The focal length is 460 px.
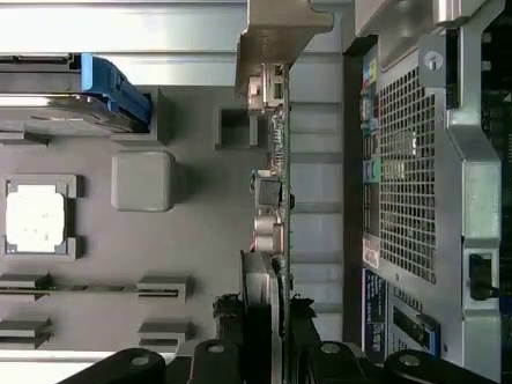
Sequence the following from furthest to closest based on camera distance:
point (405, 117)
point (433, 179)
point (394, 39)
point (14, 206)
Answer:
point (14, 206), point (394, 39), point (405, 117), point (433, 179)

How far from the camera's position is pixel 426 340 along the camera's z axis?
0.23m

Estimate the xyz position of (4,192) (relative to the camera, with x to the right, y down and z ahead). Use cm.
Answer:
(-18.9, 0.0, 33.3)

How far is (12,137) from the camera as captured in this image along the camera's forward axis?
30.9 centimetres

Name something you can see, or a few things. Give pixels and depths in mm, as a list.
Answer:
- gpu (269, 202): 159 mm

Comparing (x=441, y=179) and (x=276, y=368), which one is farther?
(x=441, y=179)

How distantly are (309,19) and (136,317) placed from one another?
0.956 ft

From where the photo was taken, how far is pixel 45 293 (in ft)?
1.06

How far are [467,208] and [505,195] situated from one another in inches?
7.12

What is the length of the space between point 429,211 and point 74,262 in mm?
260

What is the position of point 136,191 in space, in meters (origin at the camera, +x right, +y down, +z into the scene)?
(-0.056, 0.000, 0.212)

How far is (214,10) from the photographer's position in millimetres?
357

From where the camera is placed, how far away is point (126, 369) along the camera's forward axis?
9.8 centimetres

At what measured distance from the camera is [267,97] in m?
0.15

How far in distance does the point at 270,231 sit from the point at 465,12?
13.1 centimetres

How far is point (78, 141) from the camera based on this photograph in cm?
34.7

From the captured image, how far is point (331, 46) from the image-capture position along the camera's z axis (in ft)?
1.18

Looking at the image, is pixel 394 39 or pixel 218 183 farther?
pixel 218 183
